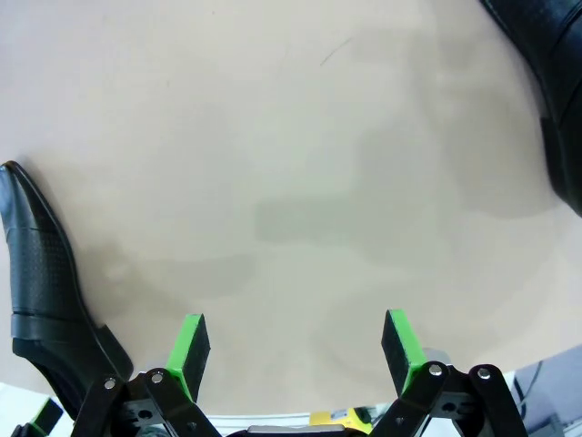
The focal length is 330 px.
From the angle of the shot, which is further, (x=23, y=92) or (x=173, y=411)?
(x=23, y=92)

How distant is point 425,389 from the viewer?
8.1cm

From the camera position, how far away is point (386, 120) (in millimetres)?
200

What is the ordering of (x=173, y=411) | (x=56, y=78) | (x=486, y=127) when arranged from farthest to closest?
(x=56, y=78)
(x=486, y=127)
(x=173, y=411)

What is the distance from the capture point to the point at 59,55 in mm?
204

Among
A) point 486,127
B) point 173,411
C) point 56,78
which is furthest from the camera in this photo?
point 56,78

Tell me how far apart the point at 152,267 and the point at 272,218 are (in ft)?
0.388

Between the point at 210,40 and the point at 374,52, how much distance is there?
108 mm

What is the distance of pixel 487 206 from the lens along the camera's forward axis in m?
0.210

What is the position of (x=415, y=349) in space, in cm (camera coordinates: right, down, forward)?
(4.2, 4.2, 10.2)

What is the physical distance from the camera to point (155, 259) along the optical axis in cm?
26.3

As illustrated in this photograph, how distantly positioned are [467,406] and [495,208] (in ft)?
0.569

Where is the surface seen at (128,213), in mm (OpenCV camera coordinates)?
(-134, -9, 250)

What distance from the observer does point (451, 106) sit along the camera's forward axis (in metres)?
0.189

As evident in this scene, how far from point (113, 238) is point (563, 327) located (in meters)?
0.441

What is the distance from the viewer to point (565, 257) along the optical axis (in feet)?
0.702

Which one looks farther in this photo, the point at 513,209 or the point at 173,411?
the point at 513,209

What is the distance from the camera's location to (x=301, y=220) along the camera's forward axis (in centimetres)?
23.4

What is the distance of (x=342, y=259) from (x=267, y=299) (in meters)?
0.070

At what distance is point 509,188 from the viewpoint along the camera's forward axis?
0.203 meters

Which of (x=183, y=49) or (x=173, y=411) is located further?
(x=183, y=49)

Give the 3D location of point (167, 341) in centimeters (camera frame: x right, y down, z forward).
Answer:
(-12.3, 11.6, 30.0)

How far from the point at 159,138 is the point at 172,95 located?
34 millimetres
